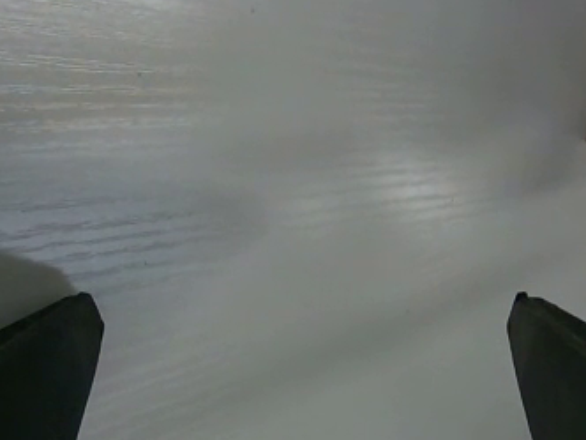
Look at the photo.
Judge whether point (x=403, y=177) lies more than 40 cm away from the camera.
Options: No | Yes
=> No
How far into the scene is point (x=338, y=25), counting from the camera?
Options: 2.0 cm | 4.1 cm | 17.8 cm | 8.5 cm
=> 17.8 cm
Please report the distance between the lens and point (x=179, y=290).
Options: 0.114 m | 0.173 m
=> 0.173 m
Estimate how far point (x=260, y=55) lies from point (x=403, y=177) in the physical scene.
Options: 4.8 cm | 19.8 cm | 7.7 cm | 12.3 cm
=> 7.7 cm
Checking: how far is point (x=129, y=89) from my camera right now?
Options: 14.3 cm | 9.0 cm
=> 14.3 cm
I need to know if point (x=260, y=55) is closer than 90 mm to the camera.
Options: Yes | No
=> No
